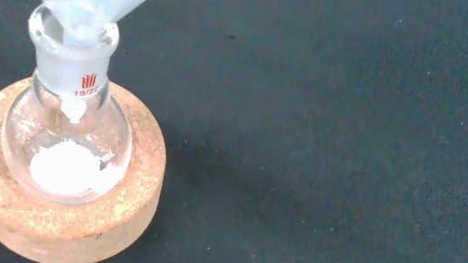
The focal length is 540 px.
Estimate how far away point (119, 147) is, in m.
0.215
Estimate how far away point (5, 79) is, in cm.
26.7
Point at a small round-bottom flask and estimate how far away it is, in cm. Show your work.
Pixel: (65, 131)
Endpoints: (20, 95), (127, 122)
Span in pixels = √((127 - 20)² + (122 - 95)²) = 110 px
True span ≈ 4.1 cm
Distance from the camera = focal length × true span / span in pixels = 540 × 4.1 / 110 = 20.1 cm
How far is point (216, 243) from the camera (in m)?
0.243
